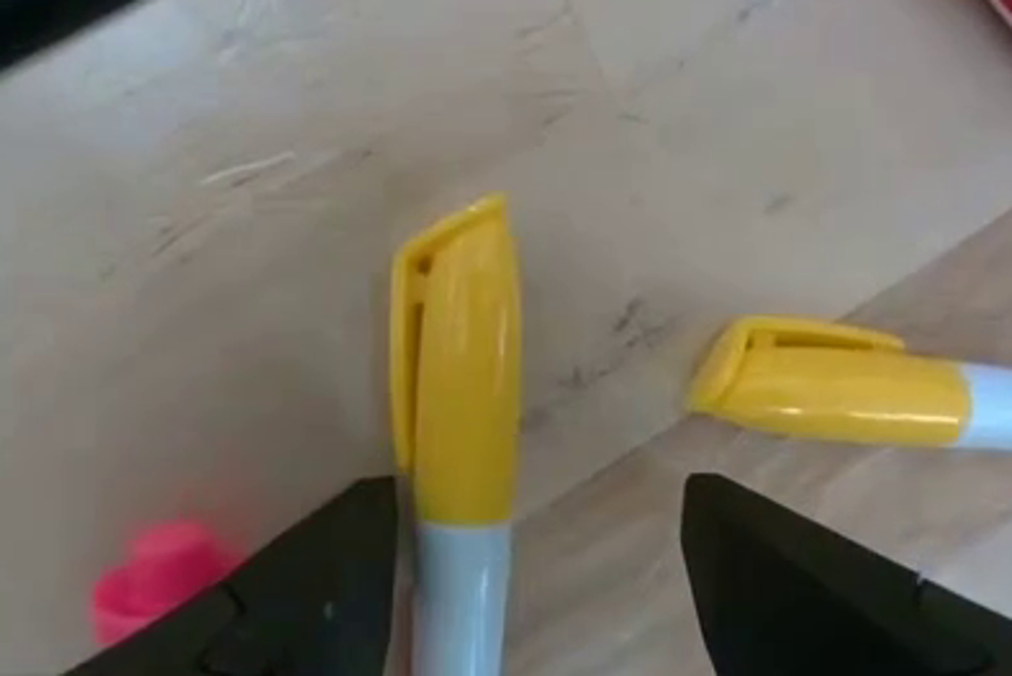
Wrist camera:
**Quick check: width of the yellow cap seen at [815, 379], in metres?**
I'd say 0.016 m.

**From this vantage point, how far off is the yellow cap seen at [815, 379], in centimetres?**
Roughly 10.7 cm.

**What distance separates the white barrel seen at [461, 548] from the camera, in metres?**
It's about 0.100 m away.

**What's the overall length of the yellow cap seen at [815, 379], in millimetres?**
Probably 36 mm.

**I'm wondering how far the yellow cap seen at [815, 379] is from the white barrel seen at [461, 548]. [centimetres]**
Best guess: 5.0 cm.

